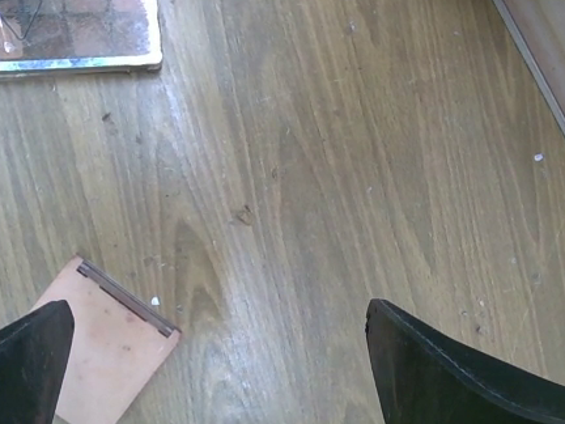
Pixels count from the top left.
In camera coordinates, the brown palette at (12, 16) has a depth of 23.7 cm.
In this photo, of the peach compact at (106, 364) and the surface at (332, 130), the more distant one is the surface at (332, 130).
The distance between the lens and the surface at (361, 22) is 29.7 cm.
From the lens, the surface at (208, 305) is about 26.5 cm away.
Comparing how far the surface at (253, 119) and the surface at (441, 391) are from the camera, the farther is the surface at (253, 119).
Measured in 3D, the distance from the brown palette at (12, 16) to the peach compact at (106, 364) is 17.2 cm.
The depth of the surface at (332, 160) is 28.9 cm.
